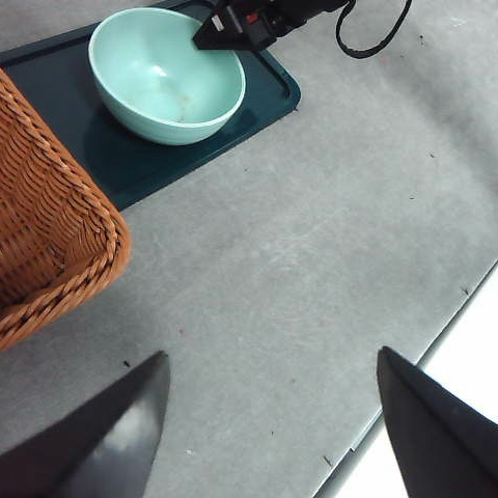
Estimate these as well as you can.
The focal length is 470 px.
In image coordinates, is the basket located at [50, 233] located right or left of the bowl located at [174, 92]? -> Left
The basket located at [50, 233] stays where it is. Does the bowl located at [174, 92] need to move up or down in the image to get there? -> Down
